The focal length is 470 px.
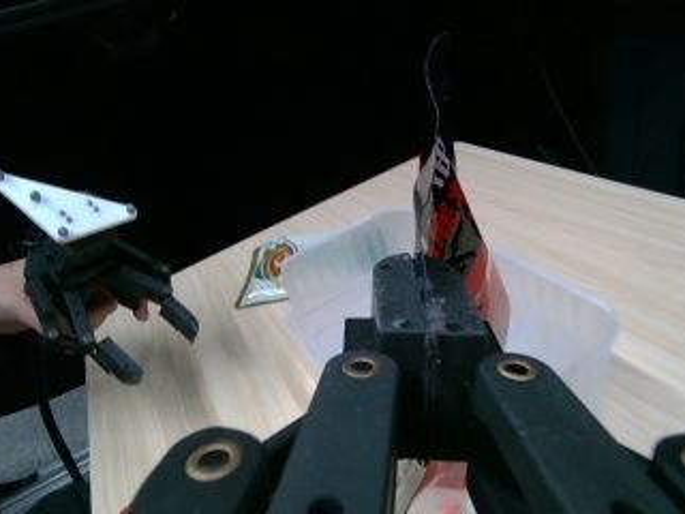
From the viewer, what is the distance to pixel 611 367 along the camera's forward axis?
1.070 ft

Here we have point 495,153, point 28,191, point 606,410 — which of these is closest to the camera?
point 606,410

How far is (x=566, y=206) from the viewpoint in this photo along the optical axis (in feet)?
1.684

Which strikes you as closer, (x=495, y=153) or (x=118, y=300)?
(x=118, y=300)

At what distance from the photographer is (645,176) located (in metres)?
1.323

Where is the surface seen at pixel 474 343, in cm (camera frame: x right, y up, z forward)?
(2.1, -1.4, 7.4)

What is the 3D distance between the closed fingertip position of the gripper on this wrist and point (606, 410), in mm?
267

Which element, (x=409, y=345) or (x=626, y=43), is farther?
(x=626, y=43)

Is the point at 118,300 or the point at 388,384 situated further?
the point at 118,300

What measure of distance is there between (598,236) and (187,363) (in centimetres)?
42.9

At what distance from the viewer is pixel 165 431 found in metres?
0.398

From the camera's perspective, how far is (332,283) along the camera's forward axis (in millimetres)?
415

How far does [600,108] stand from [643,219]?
42.70 inches

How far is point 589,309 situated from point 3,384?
1.395 m

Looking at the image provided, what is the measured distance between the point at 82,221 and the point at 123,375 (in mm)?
118

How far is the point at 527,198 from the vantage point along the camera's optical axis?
1.816ft

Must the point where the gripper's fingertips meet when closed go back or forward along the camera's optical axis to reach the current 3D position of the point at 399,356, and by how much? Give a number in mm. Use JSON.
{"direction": "back", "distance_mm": 35}

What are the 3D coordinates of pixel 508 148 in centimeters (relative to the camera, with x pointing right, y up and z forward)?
(52.9, 34.4, 145.2)

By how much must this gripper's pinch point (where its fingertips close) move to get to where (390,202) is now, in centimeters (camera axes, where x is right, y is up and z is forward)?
(5.3, 8.2, 52.9)

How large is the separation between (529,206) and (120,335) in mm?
495

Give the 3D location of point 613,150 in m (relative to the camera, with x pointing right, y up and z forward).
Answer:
(0.827, 0.323, 1.371)

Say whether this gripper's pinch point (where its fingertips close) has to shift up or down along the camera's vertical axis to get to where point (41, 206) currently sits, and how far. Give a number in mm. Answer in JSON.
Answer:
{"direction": "up", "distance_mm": 43}

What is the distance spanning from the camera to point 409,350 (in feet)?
0.251

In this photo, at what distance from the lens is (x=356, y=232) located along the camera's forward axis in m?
0.414

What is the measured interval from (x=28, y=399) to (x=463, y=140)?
137.2cm

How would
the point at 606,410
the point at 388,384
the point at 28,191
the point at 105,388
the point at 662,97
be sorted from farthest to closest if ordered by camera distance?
the point at 662,97, the point at 105,388, the point at 28,191, the point at 606,410, the point at 388,384

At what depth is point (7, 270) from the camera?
395 millimetres
